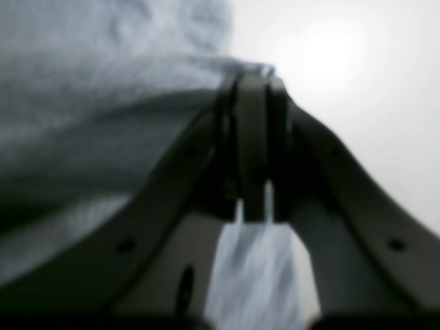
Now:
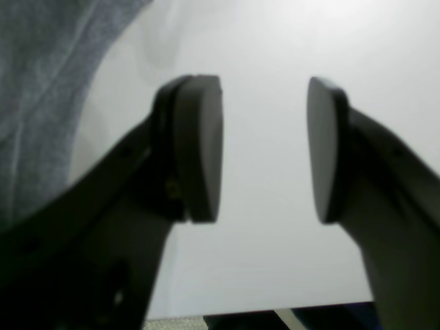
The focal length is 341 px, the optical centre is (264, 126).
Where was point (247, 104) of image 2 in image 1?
out of view
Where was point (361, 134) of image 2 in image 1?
on the gripper
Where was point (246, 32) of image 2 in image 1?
out of view
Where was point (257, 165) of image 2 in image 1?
out of view
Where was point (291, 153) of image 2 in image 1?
out of view
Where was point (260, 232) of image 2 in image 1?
out of view
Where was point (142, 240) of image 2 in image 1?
on the gripper
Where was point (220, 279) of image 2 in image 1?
out of view
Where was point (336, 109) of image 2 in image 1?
on the gripper
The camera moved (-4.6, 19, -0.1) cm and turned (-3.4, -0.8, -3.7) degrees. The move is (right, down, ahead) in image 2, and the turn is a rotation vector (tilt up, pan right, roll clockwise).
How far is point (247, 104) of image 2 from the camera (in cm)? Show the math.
In image 1: out of view, so can't triangulate
Estimated depth ≈ 21.7 cm
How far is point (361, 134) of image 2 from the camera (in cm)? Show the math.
In image 1: it moves with the camera, so can't triangulate
Estimated depth ≈ 8.7 cm
